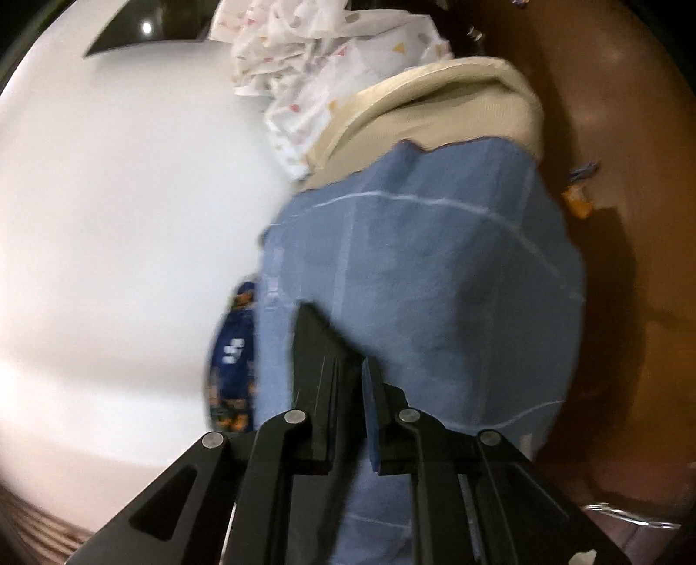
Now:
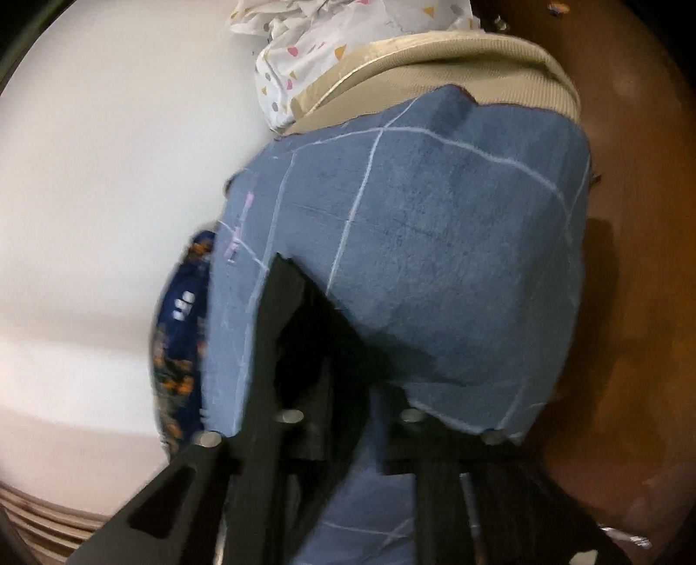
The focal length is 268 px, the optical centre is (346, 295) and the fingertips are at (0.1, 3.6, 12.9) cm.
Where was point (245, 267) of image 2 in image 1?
[282, 312]
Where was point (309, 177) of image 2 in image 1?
[315, 235]
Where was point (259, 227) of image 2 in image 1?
[290, 277]
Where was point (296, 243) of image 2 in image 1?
[313, 289]
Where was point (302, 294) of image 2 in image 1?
[319, 330]
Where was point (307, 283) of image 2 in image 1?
[318, 320]
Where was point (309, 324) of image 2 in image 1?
[326, 353]
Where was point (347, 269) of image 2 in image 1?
[343, 306]
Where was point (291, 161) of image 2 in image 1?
[304, 220]
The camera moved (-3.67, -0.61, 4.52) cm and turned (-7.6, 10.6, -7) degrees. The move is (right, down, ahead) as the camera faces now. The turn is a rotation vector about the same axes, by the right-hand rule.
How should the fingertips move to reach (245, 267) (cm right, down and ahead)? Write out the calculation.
Match in image 1: (282, 312)
Lens distortion: too large to triangulate
Depth ≈ 30.0 cm
Right of the camera ≈ -12.0 cm
Down from the camera ≈ -3.3 cm
From the fingertips = (right, down, depth) - fingertips = (-12.0, -3.3, 30.0) - (0.1, 3.6, 12.9) = (-12.1, -6.9, 17.1) cm
If I closed now, would that point be between the fingertips? no
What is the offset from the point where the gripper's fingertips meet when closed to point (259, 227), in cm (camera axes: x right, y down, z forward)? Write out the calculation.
Match in image 1: (290, 277)
Lens distortion: too large to triangulate
Depth ≈ 26.8 cm
Right of the camera ≈ -9.2 cm
Down from the camera ≈ -7.2 cm
From the fingertips = (right, down, depth) - fingertips = (-9.2, -7.2, 26.8) - (0.1, 3.6, 12.9) = (-9.3, -10.8, 13.9) cm
If I closed now, would that point be between the fingertips? no
